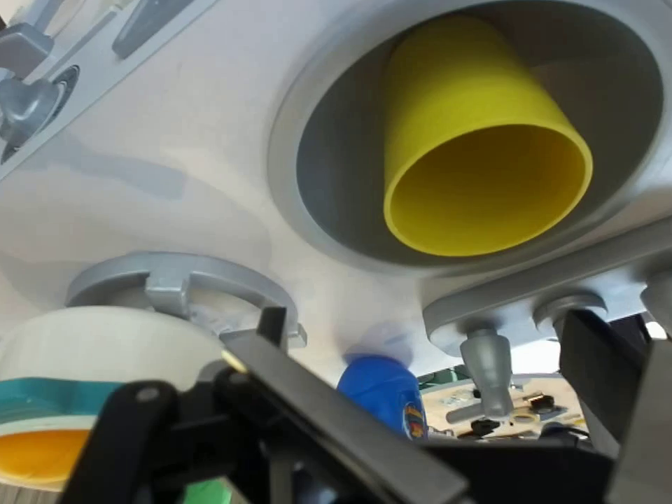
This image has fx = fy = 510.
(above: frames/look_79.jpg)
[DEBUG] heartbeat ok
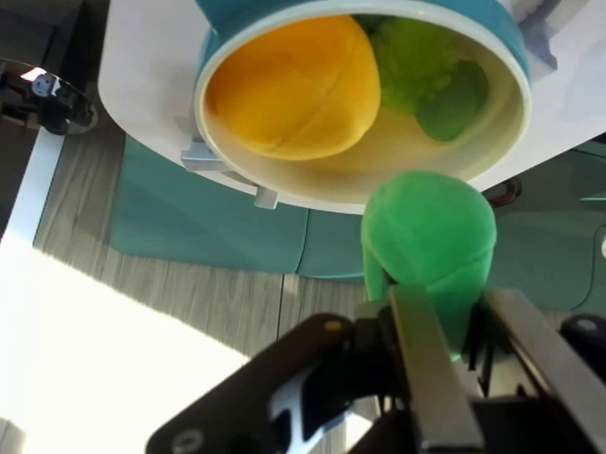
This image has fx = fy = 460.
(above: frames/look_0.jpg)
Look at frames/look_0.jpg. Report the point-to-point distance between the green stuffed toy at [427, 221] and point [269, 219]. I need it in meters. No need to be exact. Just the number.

1.70

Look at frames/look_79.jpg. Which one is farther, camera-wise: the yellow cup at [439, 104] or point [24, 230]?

point [24, 230]

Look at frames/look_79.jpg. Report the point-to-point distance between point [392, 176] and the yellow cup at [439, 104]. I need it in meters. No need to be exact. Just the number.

0.03

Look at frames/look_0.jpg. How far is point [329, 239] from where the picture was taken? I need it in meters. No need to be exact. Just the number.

1.95

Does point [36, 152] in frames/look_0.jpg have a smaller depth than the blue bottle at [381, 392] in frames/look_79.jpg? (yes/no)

no

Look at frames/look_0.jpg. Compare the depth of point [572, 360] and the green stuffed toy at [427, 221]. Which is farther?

green stuffed toy at [427, 221]

